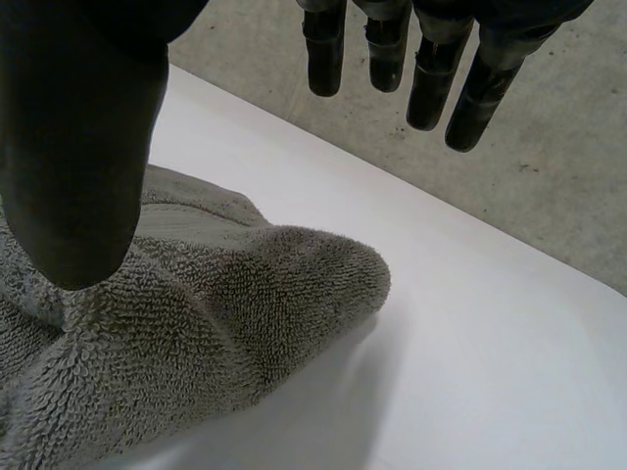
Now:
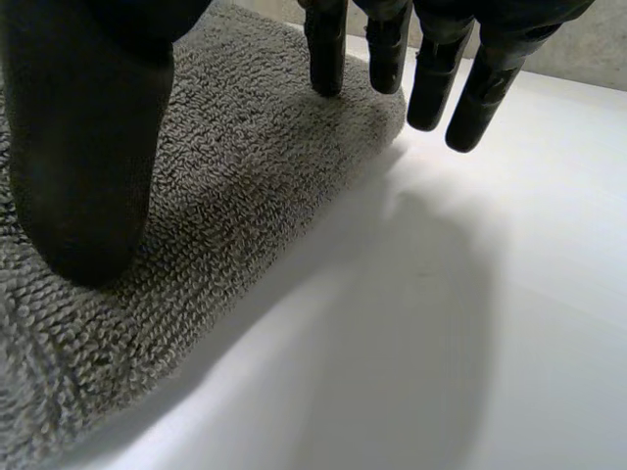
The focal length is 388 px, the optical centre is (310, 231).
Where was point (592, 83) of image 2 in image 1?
[371, 163]
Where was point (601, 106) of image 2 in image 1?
[360, 181]
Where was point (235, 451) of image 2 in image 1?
out of view
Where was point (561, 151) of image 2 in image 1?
[300, 210]
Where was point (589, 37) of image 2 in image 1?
[370, 129]
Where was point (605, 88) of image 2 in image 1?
[376, 169]
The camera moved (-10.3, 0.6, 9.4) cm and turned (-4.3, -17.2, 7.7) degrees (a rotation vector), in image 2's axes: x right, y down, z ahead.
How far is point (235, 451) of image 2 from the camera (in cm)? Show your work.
Match in image 1: out of view, so can't triangulate
Estimated depth: about 14.0 cm
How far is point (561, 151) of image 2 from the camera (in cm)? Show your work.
Match in image 1: (300, 210)
Lens distortion: small
With the camera's turn undone = (300, 210) rotated by (4.3, 17.2, -7.7) degrees = (414, 173)
Shift in x = 414 - 561 = -147 px
Pixels from centre = 414 - 310 = 104 px
Depth = (focal length * move right - pixels from centre * move ahead) / shift = (388 * (-10.3) - 104 * 9.4) / (-147) = (-3996.4 - 977.6) / (-147) = -4974 / (-147) = 33.8 cm
